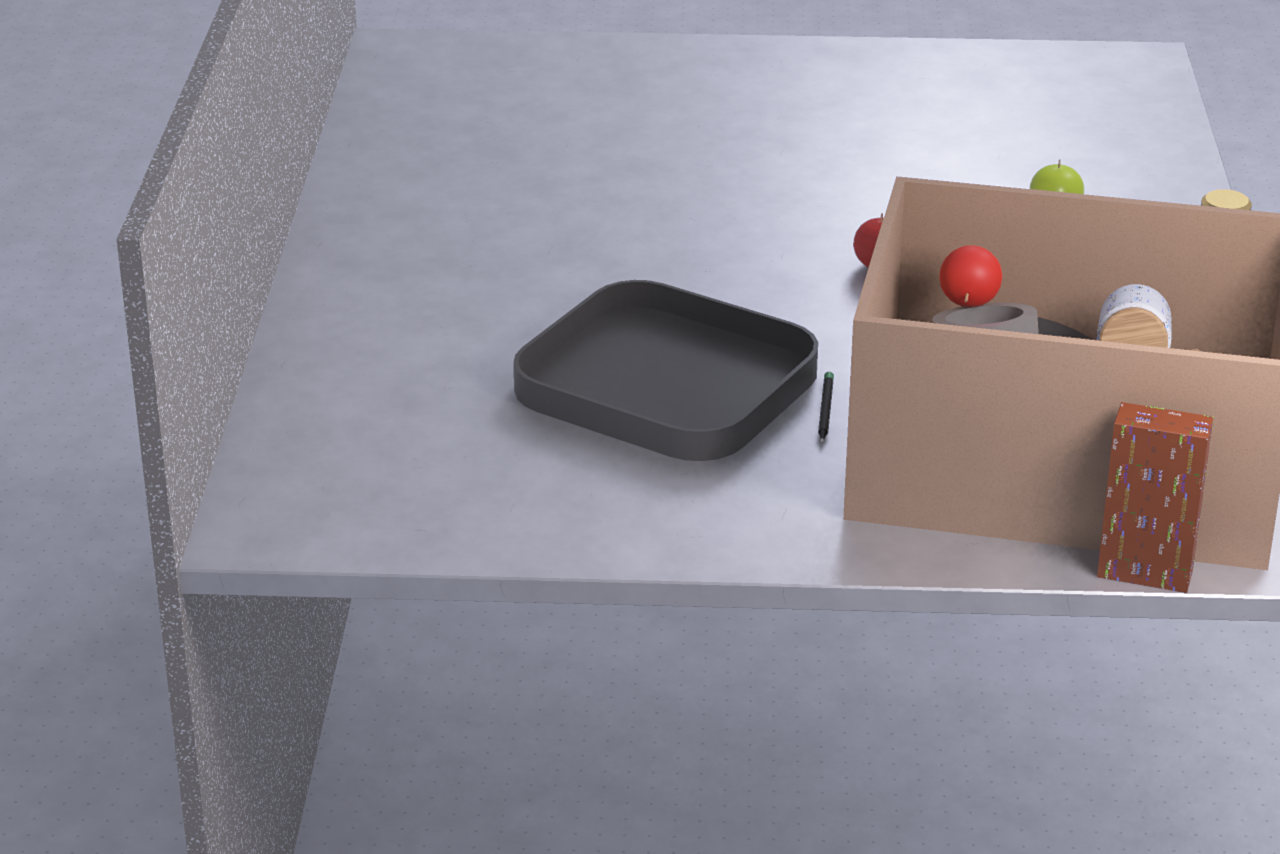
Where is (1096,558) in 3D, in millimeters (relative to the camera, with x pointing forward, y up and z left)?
(2522, -123, -429)

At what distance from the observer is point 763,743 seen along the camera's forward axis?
3.39 m

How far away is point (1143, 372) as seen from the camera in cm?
242.5

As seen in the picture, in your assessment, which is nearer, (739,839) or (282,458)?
(282,458)

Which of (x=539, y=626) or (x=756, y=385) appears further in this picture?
(x=539, y=626)

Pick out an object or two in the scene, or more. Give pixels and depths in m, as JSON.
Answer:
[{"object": "tray", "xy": [666, 369], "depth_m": 2.810}, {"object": "jar", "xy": [1135, 317], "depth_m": 2.495}]

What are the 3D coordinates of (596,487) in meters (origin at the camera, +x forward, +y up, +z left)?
(2.624, -0.059, 0.043)

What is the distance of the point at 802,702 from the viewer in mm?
3461

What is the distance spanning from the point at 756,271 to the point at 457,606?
0.85 metres

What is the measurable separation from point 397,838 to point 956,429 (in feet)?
3.49

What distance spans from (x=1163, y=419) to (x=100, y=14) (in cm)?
341.2

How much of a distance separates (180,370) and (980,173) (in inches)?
44.23

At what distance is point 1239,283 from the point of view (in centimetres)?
267.9

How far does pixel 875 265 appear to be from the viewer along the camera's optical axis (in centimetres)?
254.9

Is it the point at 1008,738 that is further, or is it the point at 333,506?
the point at 1008,738

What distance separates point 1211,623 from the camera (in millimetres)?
3608

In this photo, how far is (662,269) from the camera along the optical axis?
300.1 centimetres

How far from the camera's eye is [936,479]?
2531mm
